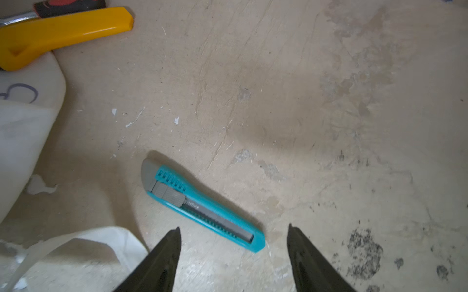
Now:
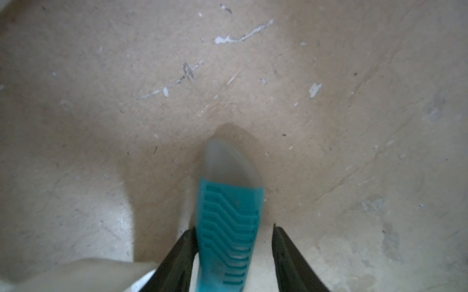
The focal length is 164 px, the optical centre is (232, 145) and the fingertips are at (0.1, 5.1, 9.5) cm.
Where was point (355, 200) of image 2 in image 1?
[230, 158]
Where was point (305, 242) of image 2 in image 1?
[215, 193]
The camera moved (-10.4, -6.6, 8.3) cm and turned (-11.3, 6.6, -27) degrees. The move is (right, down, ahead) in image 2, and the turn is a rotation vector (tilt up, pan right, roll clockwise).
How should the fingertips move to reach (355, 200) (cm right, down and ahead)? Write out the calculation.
In image 1: (230, 158)
Lens distortion: small
Corrected for the turn = (230, 158) rotated by (11.3, -6.6, 27) degrees = (213, 120)
Parallax in x = 213 - 355 = -142 px
Pixels from centre = 213 - 232 = -19 px
Depth = (focal length * move right - pixels from centre * move ahead) / parallax = (164 * (-10.4) - (-19) * 8.3) / (-142) = (-1705.6 - (-157.7)) / (-142) = -1547.9 / (-142) = 10.9 cm
Right of the camera ≈ 8.2 cm
Down from the camera ≈ 3.4 cm
From the fingertips = (right, down, depth) - fingertips = (8.2, 3.4, 10.9) - (0.1, 5.1, 9.5) = (8.1, -1.7, 1.4) cm
Is that point where the fingertips would close? no
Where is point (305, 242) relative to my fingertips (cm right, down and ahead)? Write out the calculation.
In image 1: (215, 193)
Lens distortion: small
Corrected for the turn = (215, 193) rotated by (11.3, -6.6, 27) degrees = (185, 144)
Parallax in x = 185 - 305 = -120 px
Pixels from centre = 185 - 232 = -47 px
Depth = (focal length * move right - pixels from centre * move ahead) / parallax = (164 * (-10.4) - (-47) * 8.3) / (-120) = (-1705.6 - (-390.1)) / (-120) = -1315.5 / (-120) = 11.0 cm
Right of the camera ≈ 4.9 cm
Down from the camera ≈ 6.1 cm
From the fingertips = (right, down, depth) - fingertips = (4.9, 6.1, 11.0) - (0.1, 5.1, 9.5) = (4.8, 1.0, 1.5) cm
Is that point where the fingertips would close? maybe
